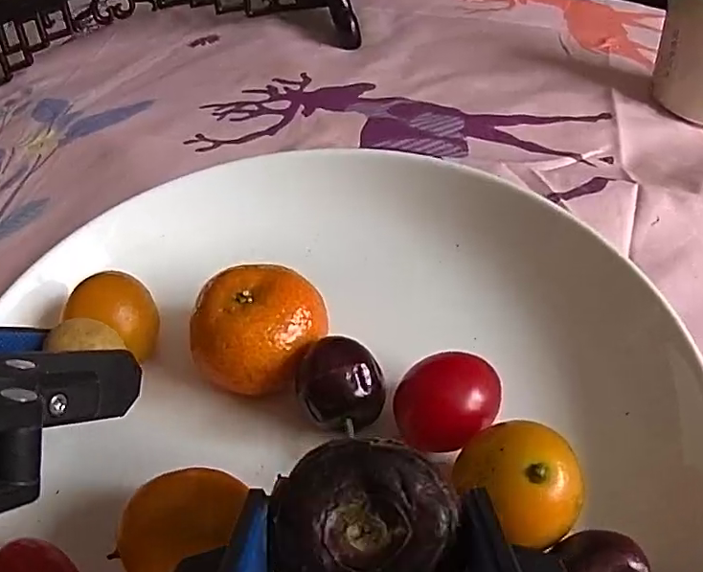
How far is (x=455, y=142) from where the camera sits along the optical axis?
0.993ft

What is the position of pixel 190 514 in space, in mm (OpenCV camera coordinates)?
(-40, 55, 133)

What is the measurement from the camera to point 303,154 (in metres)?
0.244

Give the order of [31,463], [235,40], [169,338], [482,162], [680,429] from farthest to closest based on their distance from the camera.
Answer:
[235,40] > [482,162] > [169,338] > [680,429] > [31,463]

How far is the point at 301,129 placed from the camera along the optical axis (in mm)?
320

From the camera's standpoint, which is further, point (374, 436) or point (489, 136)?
point (489, 136)

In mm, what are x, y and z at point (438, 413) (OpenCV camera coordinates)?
(24, 36, 162)

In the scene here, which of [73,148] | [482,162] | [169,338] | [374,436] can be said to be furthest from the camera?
[73,148]

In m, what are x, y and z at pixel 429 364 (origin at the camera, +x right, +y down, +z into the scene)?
(0.023, 0.023, 0.168)

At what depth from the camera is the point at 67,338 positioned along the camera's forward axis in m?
0.166

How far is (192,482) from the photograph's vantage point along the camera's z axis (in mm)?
139

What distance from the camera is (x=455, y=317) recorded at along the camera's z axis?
21.2 centimetres

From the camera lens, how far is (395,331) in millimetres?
210

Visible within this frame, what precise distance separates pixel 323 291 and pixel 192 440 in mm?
75

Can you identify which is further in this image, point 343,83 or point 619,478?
point 343,83

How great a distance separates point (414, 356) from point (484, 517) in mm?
103

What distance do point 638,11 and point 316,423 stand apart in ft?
1.723

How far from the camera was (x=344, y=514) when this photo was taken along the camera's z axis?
10.6cm

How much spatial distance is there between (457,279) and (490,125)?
134mm

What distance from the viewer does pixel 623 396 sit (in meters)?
0.170

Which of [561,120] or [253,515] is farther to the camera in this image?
[561,120]

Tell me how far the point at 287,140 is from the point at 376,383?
0.602 ft

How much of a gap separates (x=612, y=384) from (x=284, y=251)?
5.31 inches
